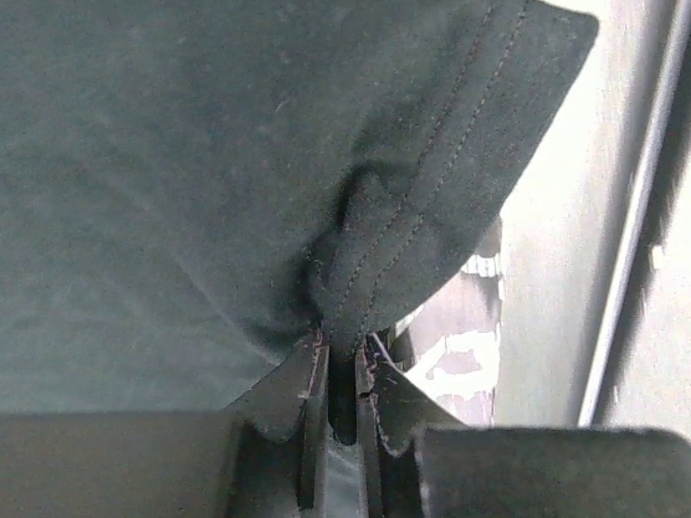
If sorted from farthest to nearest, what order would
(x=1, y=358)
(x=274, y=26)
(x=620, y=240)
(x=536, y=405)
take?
(x=536, y=405)
(x=1, y=358)
(x=620, y=240)
(x=274, y=26)

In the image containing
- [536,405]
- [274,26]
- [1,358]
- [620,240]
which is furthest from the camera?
[536,405]

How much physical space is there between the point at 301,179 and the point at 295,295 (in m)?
0.035

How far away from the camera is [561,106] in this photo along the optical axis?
0.119 metres

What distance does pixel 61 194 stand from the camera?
0.148m

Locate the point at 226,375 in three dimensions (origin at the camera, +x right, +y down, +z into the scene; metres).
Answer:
(-0.044, 0.043, 0.177)

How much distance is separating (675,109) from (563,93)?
29 millimetres

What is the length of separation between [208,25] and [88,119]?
0.046m

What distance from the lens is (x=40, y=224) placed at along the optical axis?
152 mm

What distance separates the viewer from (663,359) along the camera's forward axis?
16.3 centimetres

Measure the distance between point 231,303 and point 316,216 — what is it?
4.2 centimetres

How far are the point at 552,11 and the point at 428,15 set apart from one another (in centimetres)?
2.8

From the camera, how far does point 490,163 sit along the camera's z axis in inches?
4.93

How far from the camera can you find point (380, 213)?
129 millimetres

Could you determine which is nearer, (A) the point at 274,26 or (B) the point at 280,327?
(A) the point at 274,26

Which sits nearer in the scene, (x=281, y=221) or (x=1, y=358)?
(x=281, y=221)

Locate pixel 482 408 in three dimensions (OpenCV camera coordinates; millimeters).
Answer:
(54, 58, 187)

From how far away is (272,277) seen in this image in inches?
5.62

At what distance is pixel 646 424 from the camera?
0.185 m

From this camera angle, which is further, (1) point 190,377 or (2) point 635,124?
(1) point 190,377

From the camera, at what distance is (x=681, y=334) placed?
0.512ft

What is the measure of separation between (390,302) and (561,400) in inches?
3.84

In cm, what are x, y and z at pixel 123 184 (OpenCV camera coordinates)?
(-6.7, -2.2, 14.6)
